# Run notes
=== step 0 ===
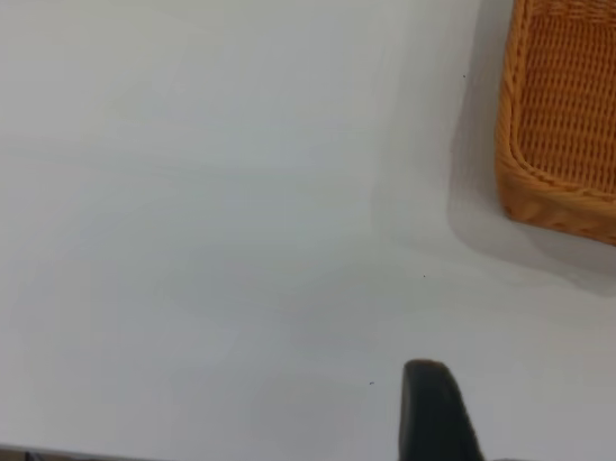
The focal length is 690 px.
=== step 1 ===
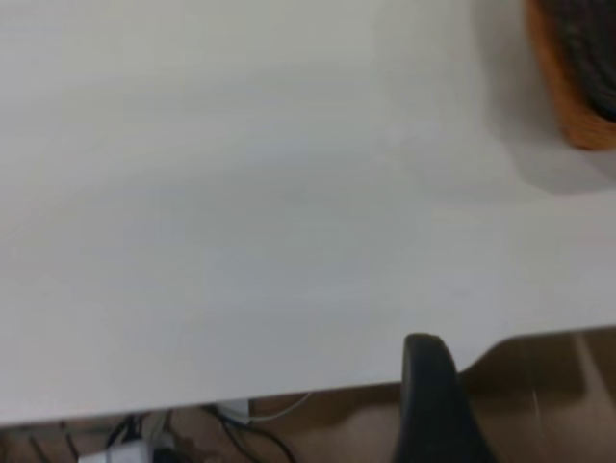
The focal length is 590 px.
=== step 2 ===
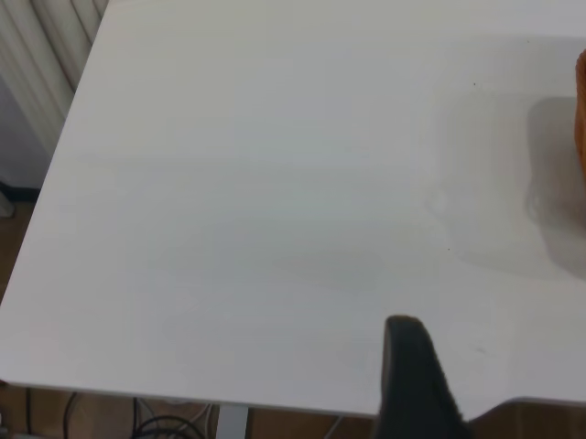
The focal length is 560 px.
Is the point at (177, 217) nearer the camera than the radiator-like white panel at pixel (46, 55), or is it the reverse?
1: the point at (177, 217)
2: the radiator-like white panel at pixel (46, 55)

1: the point at (177, 217)

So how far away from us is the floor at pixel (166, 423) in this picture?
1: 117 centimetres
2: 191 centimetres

1: 117 centimetres

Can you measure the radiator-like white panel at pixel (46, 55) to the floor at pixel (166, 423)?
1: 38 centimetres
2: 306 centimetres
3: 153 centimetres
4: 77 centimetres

4: 77 centimetres

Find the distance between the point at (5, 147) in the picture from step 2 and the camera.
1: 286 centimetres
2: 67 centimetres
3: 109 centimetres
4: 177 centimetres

3: 109 centimetres

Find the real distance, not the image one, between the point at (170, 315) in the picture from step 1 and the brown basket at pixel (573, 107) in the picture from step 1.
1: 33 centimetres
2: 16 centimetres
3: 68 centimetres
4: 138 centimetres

1: 33 centimetres

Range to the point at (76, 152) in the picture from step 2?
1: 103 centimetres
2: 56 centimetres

2: 56 centimetres

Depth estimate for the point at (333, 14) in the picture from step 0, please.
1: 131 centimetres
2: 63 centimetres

2: 63 centimetres

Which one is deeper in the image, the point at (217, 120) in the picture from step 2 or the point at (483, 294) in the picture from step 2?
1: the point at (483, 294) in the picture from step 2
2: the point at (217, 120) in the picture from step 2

2: the point at (217, 120) in the picture from step 2

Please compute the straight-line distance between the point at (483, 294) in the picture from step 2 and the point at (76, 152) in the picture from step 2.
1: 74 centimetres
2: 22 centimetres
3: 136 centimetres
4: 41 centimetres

4: 41 centimetres

